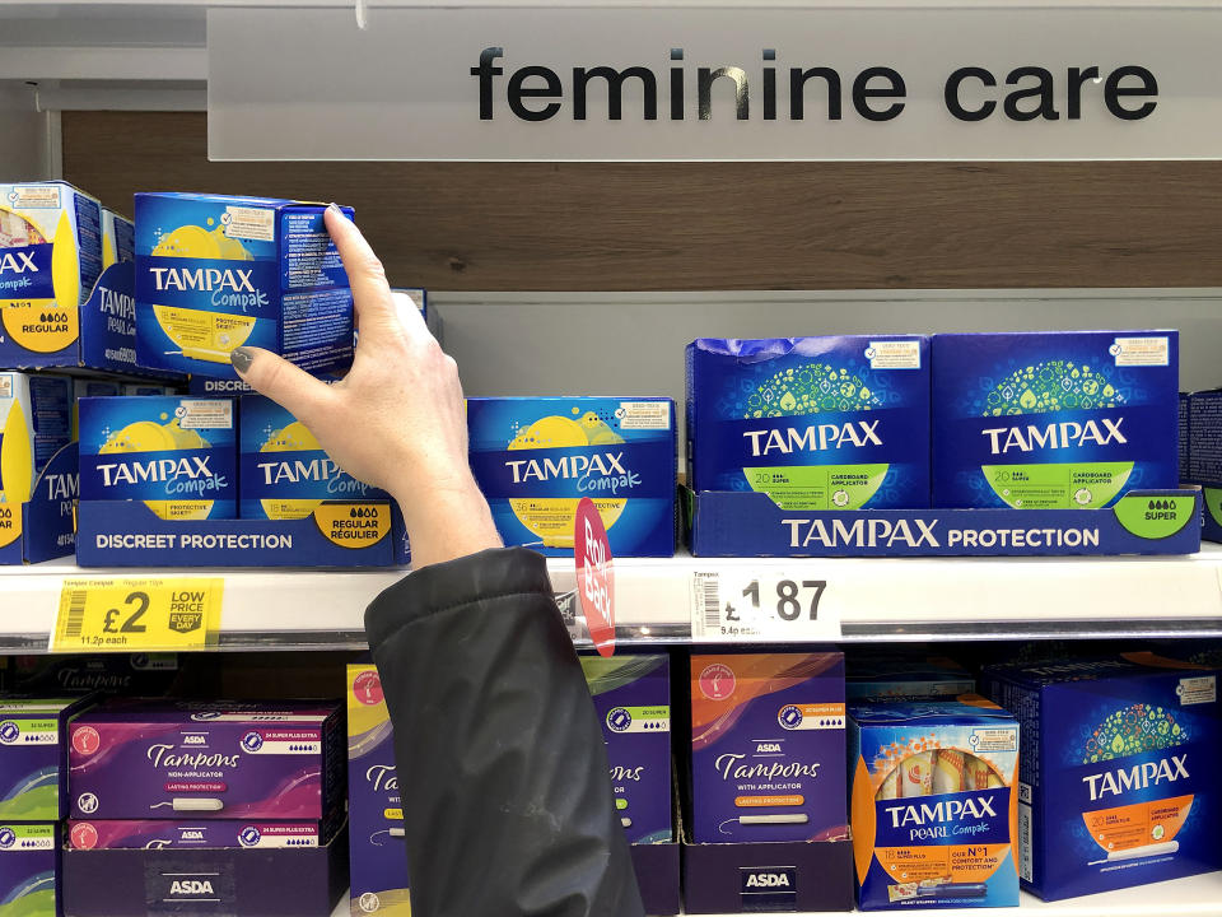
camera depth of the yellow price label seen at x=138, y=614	71.6 cm
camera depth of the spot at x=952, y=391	76.2 cm
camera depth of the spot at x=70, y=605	71.7 cm
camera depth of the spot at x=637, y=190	104.0 cm
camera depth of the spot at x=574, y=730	55.7 cm
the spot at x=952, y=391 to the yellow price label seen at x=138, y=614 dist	46.9 cm
